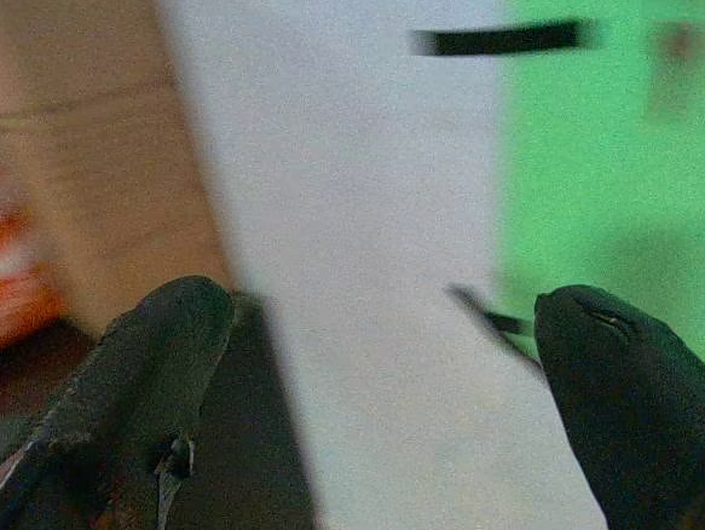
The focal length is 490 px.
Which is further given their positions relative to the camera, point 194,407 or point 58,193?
point 58,193

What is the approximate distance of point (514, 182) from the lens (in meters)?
0.37

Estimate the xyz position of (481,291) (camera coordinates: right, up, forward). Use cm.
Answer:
(11.2, -2.3, 42.9)

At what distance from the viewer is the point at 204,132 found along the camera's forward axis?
1.791 ft

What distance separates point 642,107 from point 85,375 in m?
0.34

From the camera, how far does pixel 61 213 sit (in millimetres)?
465

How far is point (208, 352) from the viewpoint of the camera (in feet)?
0.29

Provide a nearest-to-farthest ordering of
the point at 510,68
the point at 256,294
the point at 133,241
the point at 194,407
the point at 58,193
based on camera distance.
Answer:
the point at 194,407, the point at 510,68, the point at 58,193, the point at 133,241, the point at 256,294

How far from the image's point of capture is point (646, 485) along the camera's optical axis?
2.65 inches

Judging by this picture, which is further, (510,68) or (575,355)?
(510,68)

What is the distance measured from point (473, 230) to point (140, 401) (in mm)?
372

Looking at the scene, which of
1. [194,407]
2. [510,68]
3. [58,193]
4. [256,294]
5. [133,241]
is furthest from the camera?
[256,294]

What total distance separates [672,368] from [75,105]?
0.50 m

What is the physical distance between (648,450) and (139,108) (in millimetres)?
522

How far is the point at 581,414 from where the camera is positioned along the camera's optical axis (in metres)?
0.08

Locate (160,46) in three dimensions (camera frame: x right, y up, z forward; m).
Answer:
(-0.194, 0.220, 0.495)

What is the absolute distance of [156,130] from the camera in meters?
0.51

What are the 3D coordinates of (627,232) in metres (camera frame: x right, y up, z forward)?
(0.188, 0.022, 0.341)

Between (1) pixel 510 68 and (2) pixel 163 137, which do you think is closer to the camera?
(1) pixel 510 68

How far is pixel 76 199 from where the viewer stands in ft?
1.49

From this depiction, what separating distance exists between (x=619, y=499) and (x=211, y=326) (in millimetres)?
71

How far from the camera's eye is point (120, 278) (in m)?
0.50

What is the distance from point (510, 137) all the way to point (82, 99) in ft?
1.23
